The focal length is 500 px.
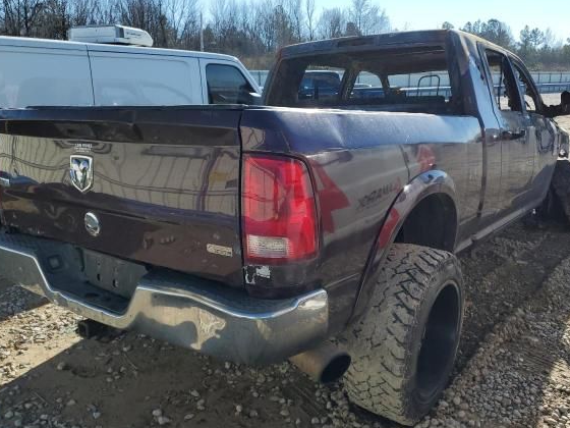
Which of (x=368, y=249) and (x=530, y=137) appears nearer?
(x=368, y=249)

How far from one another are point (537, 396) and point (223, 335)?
1875 mm

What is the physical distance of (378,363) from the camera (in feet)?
7.10

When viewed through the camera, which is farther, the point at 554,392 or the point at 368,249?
the point at 554,392

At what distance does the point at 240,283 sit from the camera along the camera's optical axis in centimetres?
180

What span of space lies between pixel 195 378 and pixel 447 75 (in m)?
2.49

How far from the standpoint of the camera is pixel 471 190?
9.80 ft

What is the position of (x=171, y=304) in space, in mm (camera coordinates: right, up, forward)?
(-423, -335, 1857)

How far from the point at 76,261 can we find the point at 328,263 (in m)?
1.28

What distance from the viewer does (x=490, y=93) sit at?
334 cm

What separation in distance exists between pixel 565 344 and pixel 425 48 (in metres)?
2.12

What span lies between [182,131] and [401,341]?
49.5 inches

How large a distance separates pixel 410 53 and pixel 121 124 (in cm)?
234

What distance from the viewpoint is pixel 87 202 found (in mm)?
2186

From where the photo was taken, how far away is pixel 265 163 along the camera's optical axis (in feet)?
5.51

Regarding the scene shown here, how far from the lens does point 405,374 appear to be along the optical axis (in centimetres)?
216

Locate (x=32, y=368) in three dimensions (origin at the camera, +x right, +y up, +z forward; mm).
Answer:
(-1487, -906, 2930)

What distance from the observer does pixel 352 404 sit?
2545 millimetres

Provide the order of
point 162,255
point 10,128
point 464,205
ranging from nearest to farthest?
point 162,255 < point 10,128 < point 464,205

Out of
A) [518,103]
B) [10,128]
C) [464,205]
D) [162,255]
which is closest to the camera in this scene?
[162,255]

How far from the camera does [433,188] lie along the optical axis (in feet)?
8.05

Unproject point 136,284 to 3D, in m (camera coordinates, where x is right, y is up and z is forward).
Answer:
(-0.62, -0.30, 2.10)

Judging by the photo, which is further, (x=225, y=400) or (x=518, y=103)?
(x=518, y=103)
